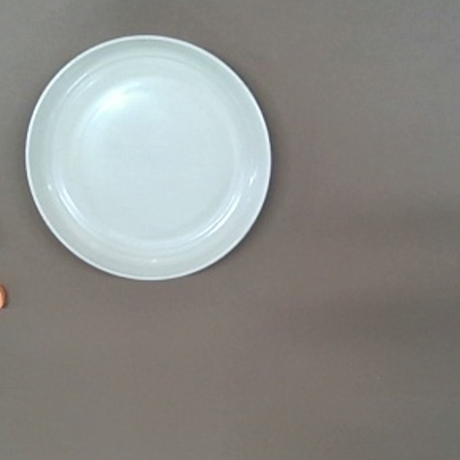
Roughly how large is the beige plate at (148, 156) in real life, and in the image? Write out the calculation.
True span ≈ 19.8 cm
Opposite edges: (26, 158), (271, 158)
Apparent span = 271 - 26 = 245 px
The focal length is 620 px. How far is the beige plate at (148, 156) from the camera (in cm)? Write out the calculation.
Depth = focal length · true span / apparent span = 620 · 19.8 / 245 = 50.1 cm
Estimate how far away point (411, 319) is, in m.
0.566
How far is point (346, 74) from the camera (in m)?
0.510
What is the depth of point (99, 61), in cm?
48.7
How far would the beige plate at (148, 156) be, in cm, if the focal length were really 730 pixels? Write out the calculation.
Depth = focal length · true span / apparent span = 730 · 19.8 / 245 = 59.0 cm
